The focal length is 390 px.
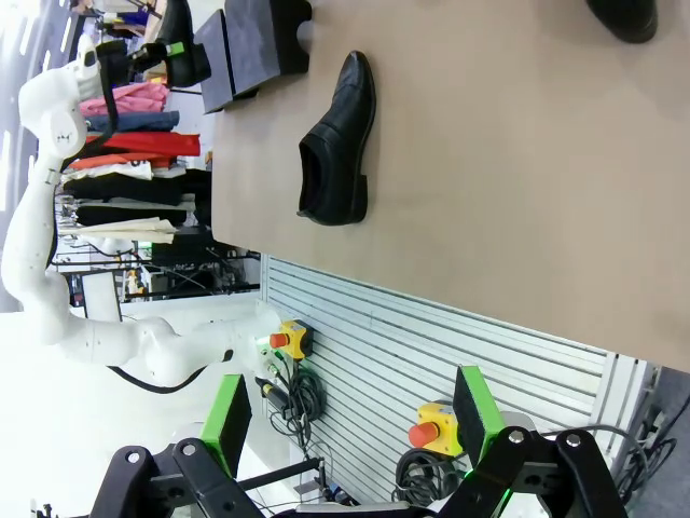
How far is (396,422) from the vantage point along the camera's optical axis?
0.765 meters

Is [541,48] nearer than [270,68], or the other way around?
[541,48]

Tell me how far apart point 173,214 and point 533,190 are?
2.128 meters

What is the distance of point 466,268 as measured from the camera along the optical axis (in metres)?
0.456

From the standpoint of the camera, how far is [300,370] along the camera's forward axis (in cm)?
102.2

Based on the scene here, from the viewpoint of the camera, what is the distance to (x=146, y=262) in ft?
9.597

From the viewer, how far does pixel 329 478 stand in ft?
3.243

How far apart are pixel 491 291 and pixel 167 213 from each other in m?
2.080

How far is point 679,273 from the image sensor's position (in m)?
0.258

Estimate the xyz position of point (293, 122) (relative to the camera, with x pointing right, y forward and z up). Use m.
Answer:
(-0.103, 0.740, 0.286)

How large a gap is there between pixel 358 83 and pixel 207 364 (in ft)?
2.568

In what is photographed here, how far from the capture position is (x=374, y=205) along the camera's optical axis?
0.577m

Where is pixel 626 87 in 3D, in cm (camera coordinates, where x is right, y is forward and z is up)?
(26.9, 27.6, 17.0)

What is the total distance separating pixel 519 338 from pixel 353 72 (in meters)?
0.470

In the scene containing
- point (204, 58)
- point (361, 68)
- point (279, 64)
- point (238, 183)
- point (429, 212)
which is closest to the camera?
point (429, 212)

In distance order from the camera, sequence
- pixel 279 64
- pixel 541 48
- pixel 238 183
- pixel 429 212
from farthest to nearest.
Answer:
pixel 238 183 → pixel 279 64 → pixel 429 212 → pixel 541 48

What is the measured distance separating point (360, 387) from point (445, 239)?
494 mm

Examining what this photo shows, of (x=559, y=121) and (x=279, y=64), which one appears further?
(x=279, y=64)

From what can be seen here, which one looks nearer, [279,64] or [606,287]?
[606,287]

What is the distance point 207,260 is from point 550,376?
3237 mm

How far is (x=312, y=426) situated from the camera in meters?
1.036

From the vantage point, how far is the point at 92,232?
179.3cm

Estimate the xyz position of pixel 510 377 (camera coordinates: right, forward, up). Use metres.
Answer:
(0.255, 0.552, -0.171)
